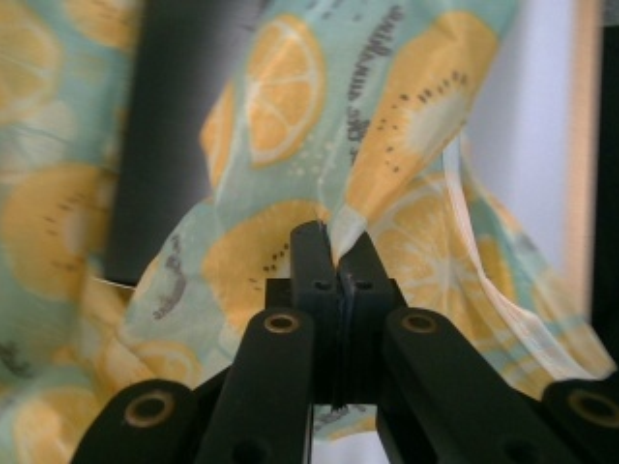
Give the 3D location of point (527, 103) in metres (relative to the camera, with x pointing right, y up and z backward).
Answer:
(0.092, 0.055, -0.183)

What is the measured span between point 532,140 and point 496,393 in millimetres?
153

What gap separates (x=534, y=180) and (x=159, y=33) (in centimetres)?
15.8

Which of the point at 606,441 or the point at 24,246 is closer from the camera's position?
the point at 606,441

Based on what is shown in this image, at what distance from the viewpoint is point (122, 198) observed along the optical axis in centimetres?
14.0

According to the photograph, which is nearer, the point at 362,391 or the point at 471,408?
the point at 471,408

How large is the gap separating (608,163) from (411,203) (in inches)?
8.55

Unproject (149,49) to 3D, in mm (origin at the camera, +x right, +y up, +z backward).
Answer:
(-57, 65, -146)

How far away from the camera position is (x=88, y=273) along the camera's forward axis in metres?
0.13

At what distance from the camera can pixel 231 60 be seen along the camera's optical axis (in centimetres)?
14.3

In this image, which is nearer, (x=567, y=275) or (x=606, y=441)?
(x=606, y=441)

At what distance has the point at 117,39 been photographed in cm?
14.9

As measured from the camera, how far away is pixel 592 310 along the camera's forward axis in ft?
0.90

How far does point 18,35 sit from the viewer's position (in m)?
0.13

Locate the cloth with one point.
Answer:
(279, 145)

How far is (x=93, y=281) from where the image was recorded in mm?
133

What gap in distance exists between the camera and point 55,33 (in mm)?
139

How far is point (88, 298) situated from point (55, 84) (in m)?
0.07
